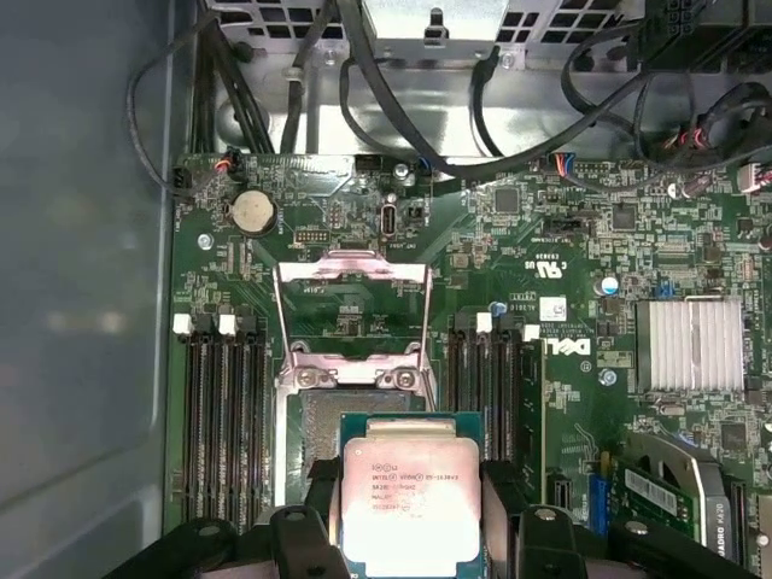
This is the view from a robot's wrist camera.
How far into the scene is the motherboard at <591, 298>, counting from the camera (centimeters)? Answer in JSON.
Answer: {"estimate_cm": 23.3}
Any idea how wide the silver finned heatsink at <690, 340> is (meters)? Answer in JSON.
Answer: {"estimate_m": 0.050}
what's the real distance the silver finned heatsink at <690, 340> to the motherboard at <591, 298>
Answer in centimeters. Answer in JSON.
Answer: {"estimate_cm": 4.8}
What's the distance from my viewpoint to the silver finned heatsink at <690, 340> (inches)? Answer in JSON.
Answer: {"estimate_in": 8.8}
